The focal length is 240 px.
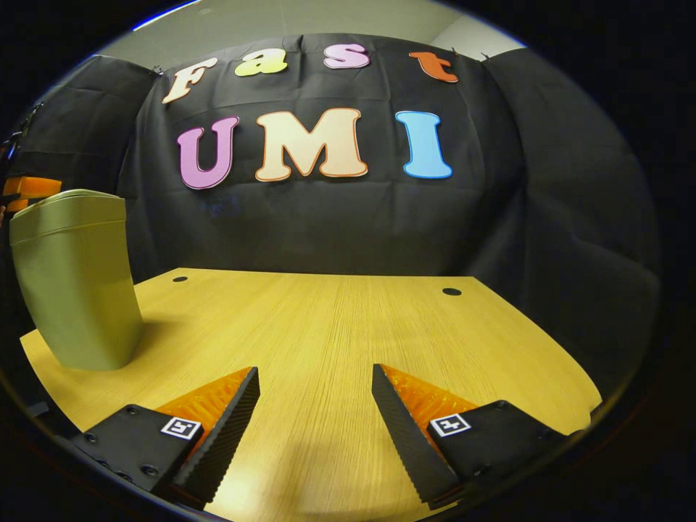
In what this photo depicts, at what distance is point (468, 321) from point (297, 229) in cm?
58.1

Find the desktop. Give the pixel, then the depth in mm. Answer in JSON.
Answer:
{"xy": [323, 326], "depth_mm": 398}

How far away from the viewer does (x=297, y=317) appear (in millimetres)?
425

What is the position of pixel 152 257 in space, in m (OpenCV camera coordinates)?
(-0.862, -0.026, 0.758)

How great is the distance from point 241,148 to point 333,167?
0.35 m

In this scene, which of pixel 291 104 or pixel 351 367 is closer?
pixel 351 367

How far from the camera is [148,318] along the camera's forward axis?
0.34m

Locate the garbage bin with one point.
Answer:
(73, 290)

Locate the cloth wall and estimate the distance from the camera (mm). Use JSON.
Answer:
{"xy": [316, 225], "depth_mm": 729}

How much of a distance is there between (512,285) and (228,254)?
1093 mm

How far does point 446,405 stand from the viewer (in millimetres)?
88

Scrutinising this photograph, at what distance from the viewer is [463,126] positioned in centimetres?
62.3

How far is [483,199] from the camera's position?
0.68 meters

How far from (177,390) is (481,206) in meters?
0.93

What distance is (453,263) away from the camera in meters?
0.74

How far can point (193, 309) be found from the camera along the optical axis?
420 mm

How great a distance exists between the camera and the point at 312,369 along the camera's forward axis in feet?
0.90

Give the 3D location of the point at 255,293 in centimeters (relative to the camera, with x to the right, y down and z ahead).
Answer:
(-23.0, 9.4, 54.1)

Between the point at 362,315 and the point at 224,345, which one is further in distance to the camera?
the point at 362,315

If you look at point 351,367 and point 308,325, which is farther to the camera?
point 308,325
